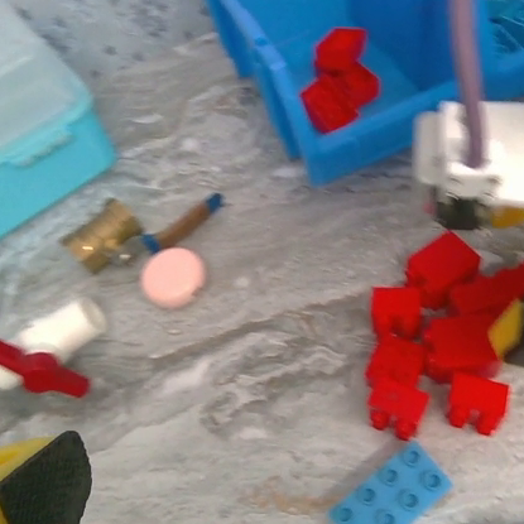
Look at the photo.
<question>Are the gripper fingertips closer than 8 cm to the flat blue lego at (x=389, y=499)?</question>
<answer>no</answer>
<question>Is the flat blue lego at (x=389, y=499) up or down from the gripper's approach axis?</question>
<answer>down</answer>
